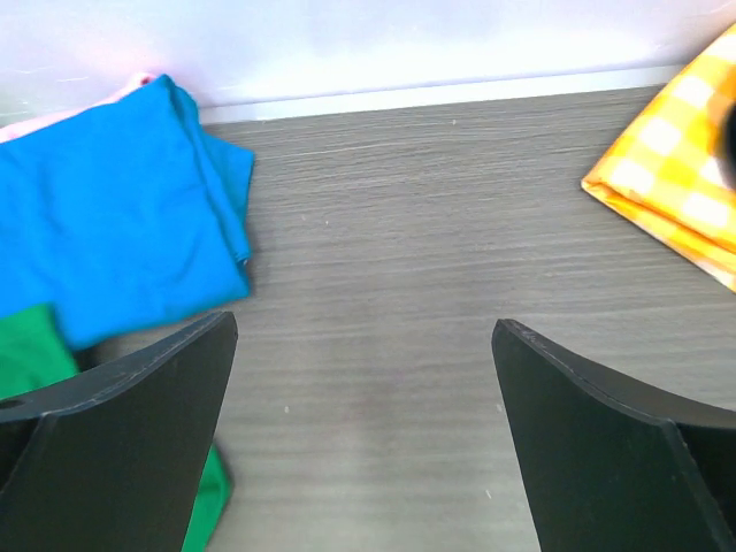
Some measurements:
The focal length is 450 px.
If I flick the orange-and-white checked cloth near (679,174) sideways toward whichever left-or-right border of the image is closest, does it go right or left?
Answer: Right
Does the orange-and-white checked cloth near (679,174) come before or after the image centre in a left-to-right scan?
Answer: After
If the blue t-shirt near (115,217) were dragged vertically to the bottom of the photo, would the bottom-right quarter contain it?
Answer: No
